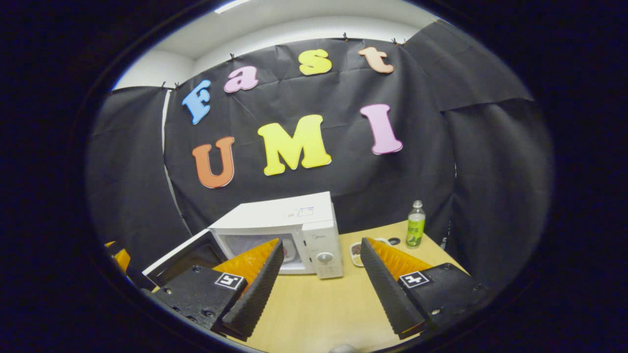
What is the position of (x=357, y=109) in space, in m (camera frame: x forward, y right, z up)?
(0.707, 0.206, 0.410)

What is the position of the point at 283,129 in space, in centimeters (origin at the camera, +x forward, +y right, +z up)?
(75.7, -16.9, 29.3)

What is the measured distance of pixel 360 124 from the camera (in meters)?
0.72

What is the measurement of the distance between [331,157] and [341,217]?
1.169 feet

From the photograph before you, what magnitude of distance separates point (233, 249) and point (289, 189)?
17.44 inches

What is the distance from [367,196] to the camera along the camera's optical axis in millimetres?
766

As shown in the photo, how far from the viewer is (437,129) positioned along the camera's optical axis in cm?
64.7

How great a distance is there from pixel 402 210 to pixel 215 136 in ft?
3.76

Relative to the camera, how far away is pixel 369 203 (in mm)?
771

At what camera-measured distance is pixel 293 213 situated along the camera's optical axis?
476 millimetres

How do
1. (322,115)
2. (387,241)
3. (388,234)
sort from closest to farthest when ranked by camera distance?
1. (387,241)
2. (388,234)
3. (322,115)

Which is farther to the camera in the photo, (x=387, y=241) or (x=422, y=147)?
(x=422, y=147)

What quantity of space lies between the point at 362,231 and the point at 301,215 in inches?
15.80

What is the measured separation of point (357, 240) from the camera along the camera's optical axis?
0.63 m

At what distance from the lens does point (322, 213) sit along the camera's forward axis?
443mm

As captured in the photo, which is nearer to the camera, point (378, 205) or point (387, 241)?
point (387, 241)

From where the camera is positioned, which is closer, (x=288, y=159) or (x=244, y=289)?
(x=244, y=289)

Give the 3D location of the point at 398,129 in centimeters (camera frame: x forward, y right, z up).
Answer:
(69.3, 41.8, 29.7)

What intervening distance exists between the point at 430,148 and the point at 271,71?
1.03m

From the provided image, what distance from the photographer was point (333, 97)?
27.92 inches

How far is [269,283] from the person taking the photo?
89 millimetres

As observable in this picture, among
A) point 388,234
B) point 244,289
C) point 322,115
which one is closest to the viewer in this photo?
point 244,289

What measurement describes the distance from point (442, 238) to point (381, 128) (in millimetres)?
932
